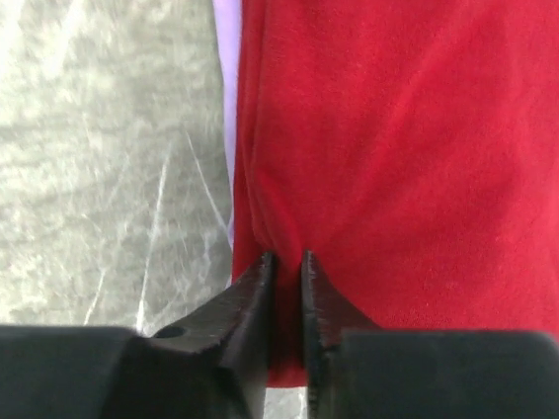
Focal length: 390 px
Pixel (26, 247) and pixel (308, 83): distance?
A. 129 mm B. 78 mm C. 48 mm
A.
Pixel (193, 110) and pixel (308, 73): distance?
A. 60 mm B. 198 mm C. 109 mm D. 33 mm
A.
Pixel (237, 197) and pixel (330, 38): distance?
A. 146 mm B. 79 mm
B.
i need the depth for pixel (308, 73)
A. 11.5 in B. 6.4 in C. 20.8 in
B.
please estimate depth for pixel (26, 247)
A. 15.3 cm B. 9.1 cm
A.
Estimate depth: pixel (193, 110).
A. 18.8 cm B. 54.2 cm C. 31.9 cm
A.
